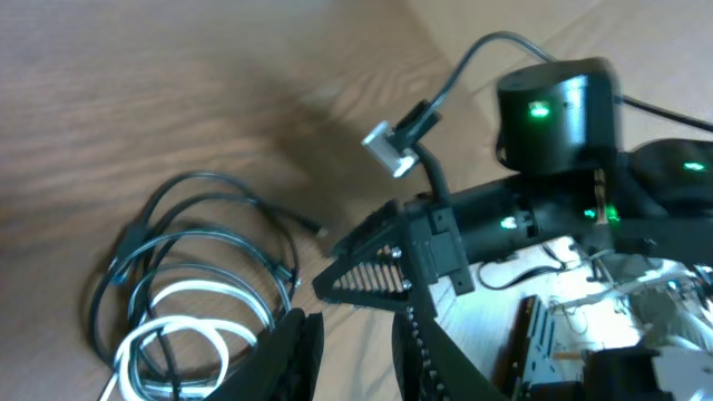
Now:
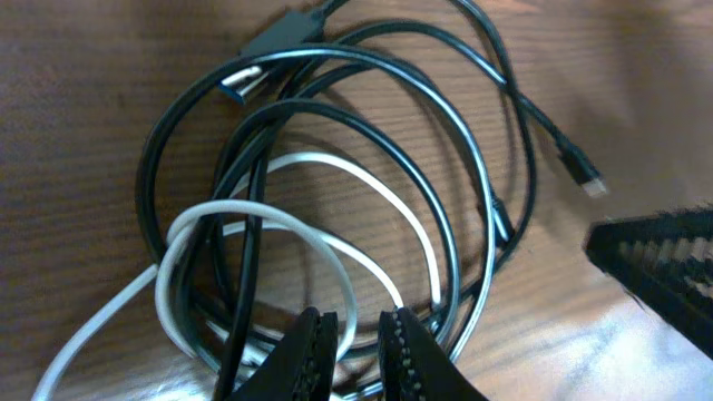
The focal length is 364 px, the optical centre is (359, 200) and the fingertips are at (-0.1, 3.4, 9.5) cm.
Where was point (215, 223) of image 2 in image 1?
[137, 341]
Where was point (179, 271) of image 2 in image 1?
[129, 373]
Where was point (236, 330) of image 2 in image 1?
[174, 387]
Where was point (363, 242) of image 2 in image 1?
[217, 315]
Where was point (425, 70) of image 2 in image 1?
[211, 219]
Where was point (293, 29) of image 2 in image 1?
[135, 235]
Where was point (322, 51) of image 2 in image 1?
[156, 240]
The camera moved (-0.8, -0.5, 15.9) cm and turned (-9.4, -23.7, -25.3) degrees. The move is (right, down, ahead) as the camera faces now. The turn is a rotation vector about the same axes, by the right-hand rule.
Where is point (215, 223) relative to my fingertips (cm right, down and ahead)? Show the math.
Same point in image 1: (137, 341)
Lens distortion: small
Without the rotation = (137, 341) rotated by (9.4, 23.7, 25.3) degrees = (291, 203)
Parallax in x = 291 − 215 = 76 px
Pixels from centre = 291 − 359 = -68 px
Depth = (focal length × move right − pixels from centre × move ahead) / parallax = (364 × (-0.8) − (-68) × 15.9) / 76 = (-291.2 − (-1081.2)) / 76 = 790 / 76 = 10.4 cm
Right of the camera = (x − centre x) × depth / focal length = (215 − 359) × 10.4 / 364 = -4.1 cm
Down from the camera = (y − centre y) × depth / focal length = (223 − 200) × 10.4 / 364 = 0.7 cm
From the fingertips = (right, down, depth) − fingertips = (-4.1, 0.7, 10.4) − (-0.1, 3.4, 9.5) = (-4.0, -2.7, 0.9) cm
Would closing now pinch that exact spot? no
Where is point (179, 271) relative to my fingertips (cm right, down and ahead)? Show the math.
Same point in image 1: (129, 373)
Lens distortion: small
Without the rotation = (129, 373) rotated by (9.4, 23.7, 25.3) degrees = (277, 223)
Parallax in x = 277 − 179 = 98 px
Pixels from centre = 277 − 359 = -82 px
Depth = (focal length × move right − pixels from centre × move ahead) / parallax = (364 × (-0.8) − (-82) × 15.9) / 98 = (-291.2 − (-1303.8)) / 98 = 1012.6 / 98 = 10.3 cm
Right of the camera = (x − centre x) × depth / focal length = (179 − 359) × 10.3 / 364 = -5.1 cm
Down from the camera = (y − centre y) × depth / focal length = (271 − 200) × 10.3 / 364 = 2.0 cm
From the fingertips = (right, down, depth) − fingertips = (-5.1, 2.0, 10.3) − (-0.1, 3.4, 9.5) = (-5.0, -1.4, 0.8) cm
Would closing now pinch that exact spot? no
